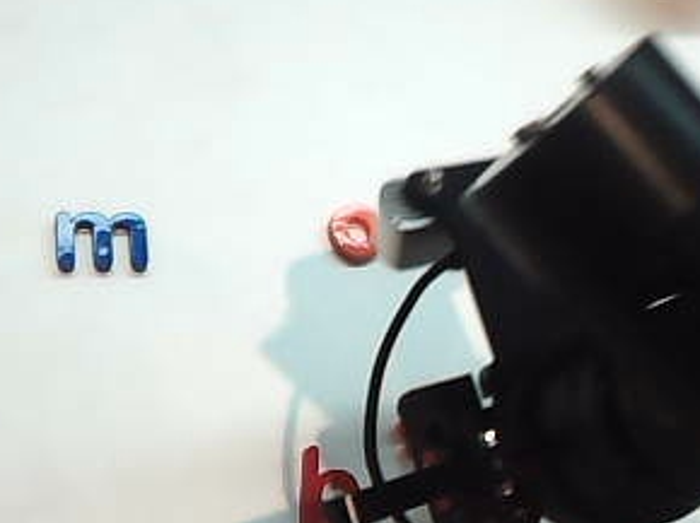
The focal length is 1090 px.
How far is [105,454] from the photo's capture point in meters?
0.420

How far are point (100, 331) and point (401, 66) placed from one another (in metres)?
0.190

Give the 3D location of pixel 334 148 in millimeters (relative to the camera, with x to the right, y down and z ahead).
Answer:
(-7, -50, 496)

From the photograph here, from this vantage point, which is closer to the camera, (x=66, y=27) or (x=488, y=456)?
(x=488, y=456)

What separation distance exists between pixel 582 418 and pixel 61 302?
226 millimetres

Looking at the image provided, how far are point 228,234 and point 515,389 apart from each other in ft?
0.590

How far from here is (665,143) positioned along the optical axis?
0.224 m

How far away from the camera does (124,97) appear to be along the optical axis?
479mm

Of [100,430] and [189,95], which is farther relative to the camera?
[189,95]

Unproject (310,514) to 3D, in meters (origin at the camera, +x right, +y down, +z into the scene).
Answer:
(-0.015, 0.099, 0.427)

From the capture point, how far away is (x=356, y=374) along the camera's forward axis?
1.499 feet

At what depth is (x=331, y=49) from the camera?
1.693ft

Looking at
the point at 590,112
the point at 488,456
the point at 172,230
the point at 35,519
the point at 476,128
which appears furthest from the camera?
the point at 476,128

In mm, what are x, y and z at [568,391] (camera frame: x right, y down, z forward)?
(61, 37, 302)

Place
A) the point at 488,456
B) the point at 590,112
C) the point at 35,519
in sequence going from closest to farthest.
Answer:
the point at 590,112, the point at 488,456, the point at 35,519

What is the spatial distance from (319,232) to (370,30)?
0.110m

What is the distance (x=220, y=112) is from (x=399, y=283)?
0.350 feet

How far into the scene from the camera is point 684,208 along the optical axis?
22.3 cm

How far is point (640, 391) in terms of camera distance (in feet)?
0.824

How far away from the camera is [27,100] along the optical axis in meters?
0.467

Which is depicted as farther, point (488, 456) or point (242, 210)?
point (242, 210)

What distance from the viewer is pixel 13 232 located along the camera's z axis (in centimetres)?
44.4

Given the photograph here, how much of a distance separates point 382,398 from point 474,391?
11.1cm
